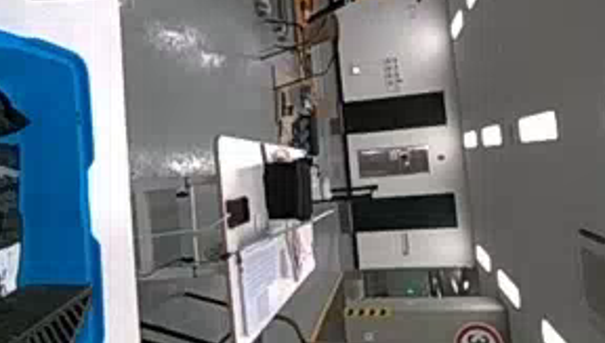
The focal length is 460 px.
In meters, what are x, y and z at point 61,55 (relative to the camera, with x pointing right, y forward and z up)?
(-0.250, 0.446, 0.120)

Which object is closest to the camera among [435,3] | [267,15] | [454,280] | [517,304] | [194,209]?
[194,209]

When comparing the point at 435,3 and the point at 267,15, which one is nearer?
the point at 267,15

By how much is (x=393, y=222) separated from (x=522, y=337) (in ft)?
9.106

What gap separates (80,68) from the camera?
0.469m

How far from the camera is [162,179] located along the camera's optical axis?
1.429 meters

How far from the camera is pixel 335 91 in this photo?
26.955ft

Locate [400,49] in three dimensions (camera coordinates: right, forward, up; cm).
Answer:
(169.3, 796.0, 214.1)

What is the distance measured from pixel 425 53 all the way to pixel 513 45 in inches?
107.31

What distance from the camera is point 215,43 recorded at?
3.248 metres

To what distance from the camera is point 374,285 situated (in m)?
8.823

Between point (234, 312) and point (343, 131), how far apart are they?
7329mm

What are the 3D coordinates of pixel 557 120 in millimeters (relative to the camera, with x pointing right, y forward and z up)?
(2349, 4336, 474)

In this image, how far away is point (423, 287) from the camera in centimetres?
875.1

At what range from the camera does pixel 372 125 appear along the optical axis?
27.001 feet

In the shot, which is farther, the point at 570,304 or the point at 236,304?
the point at 570,304

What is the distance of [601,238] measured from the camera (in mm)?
3746

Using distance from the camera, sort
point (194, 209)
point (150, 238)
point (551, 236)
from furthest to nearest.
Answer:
point (551, 236), point (194, 209), point (150, 238)

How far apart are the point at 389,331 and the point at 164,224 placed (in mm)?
6221

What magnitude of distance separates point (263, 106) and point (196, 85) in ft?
4.508

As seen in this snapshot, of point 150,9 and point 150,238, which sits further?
point 150,9

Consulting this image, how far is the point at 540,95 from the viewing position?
4.640m

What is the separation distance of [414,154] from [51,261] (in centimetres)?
810.3
